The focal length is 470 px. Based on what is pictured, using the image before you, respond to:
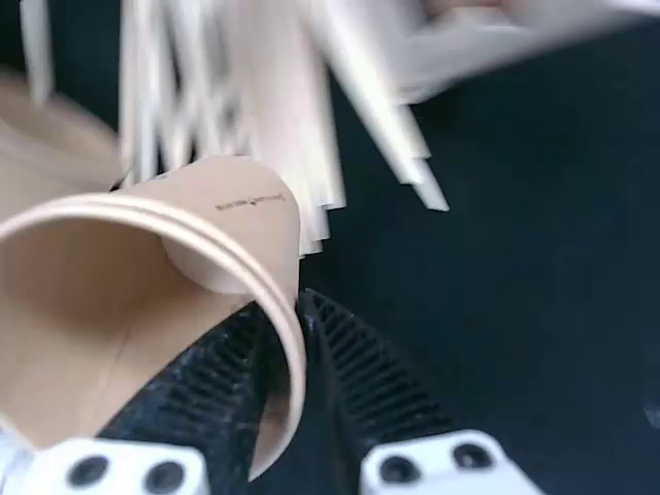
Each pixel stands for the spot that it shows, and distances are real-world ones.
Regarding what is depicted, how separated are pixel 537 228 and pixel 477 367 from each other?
0.102 meters

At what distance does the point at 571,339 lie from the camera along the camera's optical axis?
332 millimetres

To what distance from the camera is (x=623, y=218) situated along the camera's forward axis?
0.330 m

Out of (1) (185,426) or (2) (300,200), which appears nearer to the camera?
(1) (185,426)

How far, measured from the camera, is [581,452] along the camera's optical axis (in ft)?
1.128

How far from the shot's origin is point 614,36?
0.310 m

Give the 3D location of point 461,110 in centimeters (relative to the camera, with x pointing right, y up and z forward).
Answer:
(8.6, 8.1, 29.3)

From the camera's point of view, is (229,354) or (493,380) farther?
(493,380)

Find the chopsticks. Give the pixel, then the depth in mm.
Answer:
(258, 104), 259 mm

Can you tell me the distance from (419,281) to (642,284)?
176 millimetres

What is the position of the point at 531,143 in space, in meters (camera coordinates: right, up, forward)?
(0.135, 0.063, 0.307)

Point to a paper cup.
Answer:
[124,300]

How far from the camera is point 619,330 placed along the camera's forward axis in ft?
1.116

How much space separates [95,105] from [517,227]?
10.32 inches

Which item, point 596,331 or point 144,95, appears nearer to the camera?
point 144,95

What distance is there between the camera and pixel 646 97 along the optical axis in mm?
321

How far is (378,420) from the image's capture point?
90 millimetres

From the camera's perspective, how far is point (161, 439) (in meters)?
0.084

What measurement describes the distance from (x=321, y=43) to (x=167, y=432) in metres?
0.232
